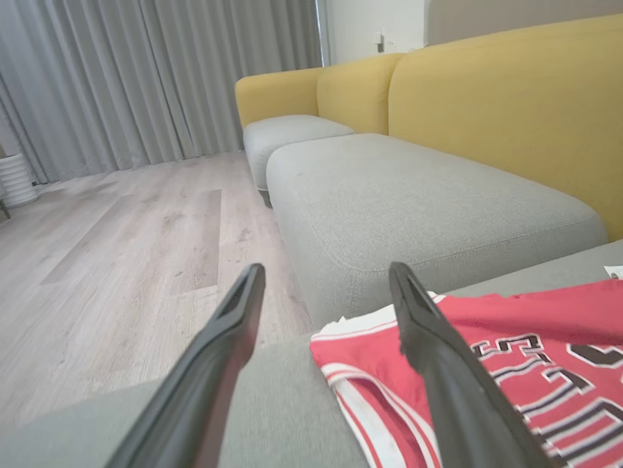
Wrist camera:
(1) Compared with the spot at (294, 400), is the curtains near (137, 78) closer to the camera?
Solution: nope
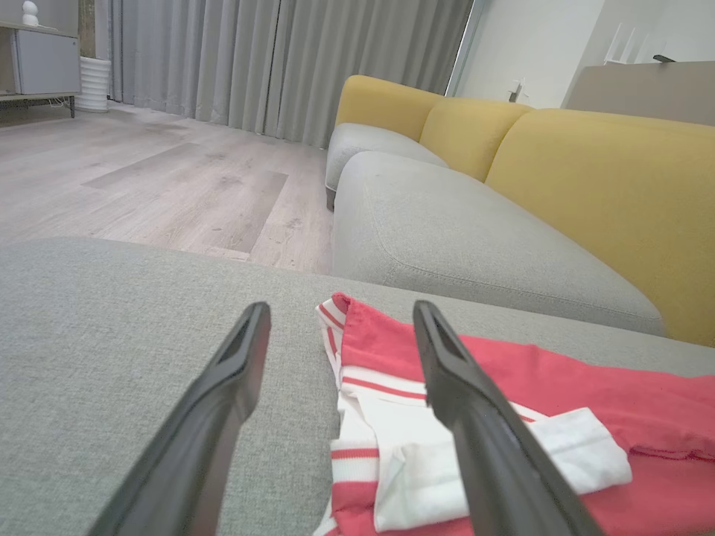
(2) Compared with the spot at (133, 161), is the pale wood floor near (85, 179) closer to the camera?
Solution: yep
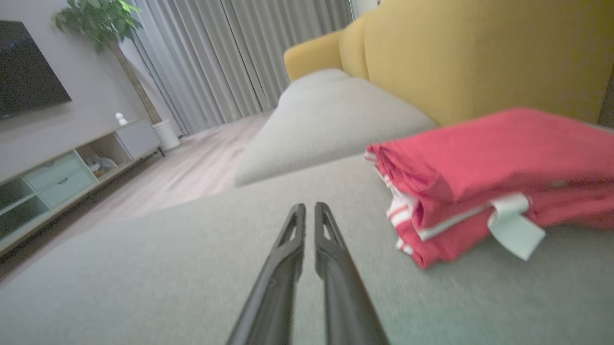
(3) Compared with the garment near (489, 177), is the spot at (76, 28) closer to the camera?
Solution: nope
